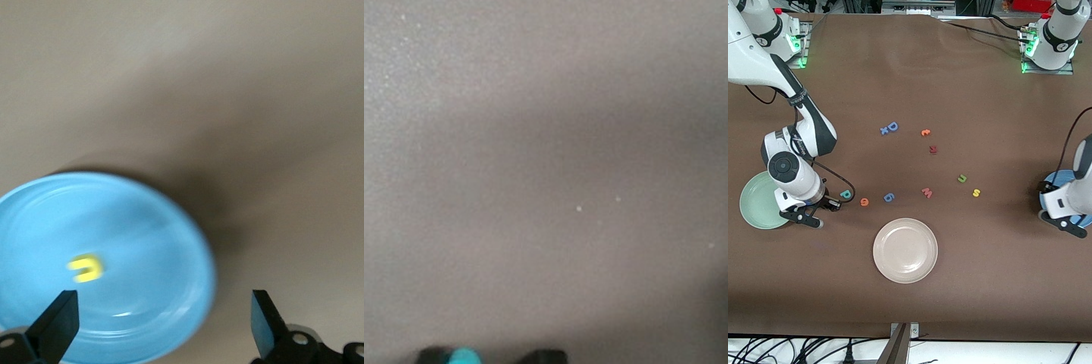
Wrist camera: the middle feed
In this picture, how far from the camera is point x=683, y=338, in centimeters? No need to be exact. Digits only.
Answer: 15
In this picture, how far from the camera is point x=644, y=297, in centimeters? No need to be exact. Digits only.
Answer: 15
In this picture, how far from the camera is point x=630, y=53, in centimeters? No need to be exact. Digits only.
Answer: 15
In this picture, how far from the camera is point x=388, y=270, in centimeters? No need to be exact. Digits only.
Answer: 15
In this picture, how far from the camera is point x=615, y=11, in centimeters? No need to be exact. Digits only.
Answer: 14
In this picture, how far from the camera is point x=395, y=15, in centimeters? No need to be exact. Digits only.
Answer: 15
